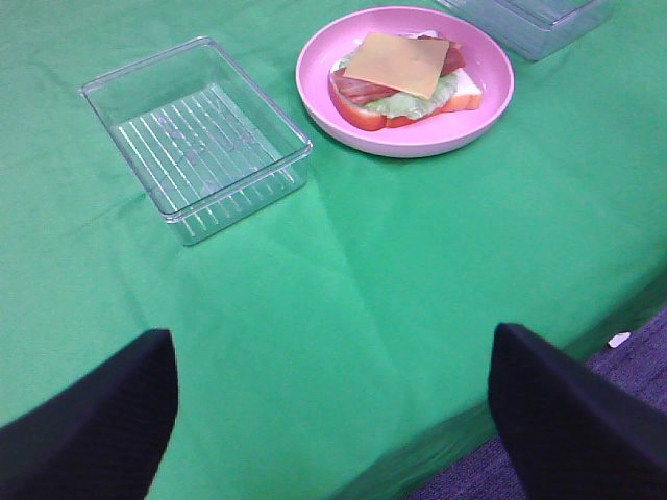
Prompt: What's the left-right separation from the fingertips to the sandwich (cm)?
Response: 7.1 right

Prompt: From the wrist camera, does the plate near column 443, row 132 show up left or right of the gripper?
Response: right

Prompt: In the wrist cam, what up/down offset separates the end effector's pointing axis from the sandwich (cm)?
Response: 2.9 up

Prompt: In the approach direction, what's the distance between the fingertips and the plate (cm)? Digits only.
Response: 38.7

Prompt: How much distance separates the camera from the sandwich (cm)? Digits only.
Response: 49.3

